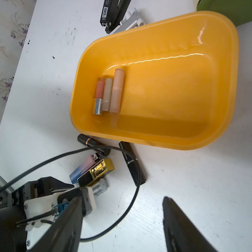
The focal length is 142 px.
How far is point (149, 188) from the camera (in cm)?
23.3
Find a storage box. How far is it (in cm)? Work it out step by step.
Location: (178, 98)
Opposite edges: (77, 67), (236, 85)
Apparent span = √((236 − 77)² + (85 − 67)²) = 160 px
Actual span ≈ 24.5 cm
Distance = focal length × actual span ÷ apparent span = 142 × 24.5 ÷ 160 = 21.7 cm
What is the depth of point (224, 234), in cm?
18.0
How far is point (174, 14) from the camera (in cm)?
26.4
